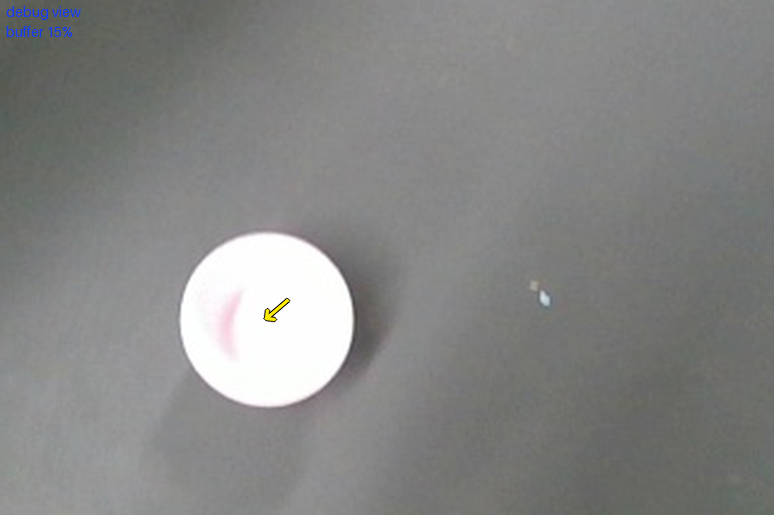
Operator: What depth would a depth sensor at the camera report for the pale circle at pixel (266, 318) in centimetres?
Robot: 48.6
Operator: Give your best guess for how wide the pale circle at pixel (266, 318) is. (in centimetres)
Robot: 7.9
